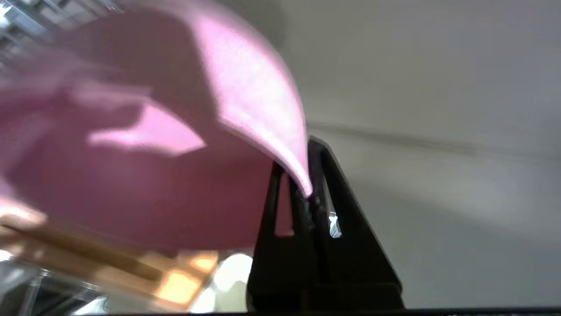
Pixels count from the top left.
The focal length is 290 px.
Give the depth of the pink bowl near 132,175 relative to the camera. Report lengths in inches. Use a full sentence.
The distance between the lens and the pink bowl near 132,175 is 7 in.
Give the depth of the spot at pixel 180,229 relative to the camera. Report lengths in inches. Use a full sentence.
The distance between the lens and the spot at pixel 180,229 is 7 in.
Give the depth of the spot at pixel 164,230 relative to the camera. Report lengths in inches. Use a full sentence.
The distance between the lens and the spot at pixel 164,230 is 7 in.
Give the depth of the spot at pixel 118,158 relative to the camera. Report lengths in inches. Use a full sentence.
The distance between the lens and the spot at pixel 118,158 is 6 in.
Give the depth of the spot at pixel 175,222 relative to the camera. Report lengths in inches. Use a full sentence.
The distance between the lens and the spot at pixel 175,222 is 7 in.
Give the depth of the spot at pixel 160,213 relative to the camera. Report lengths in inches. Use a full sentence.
The distance between the lens and the spot at pixel 160,213 is 7 in.
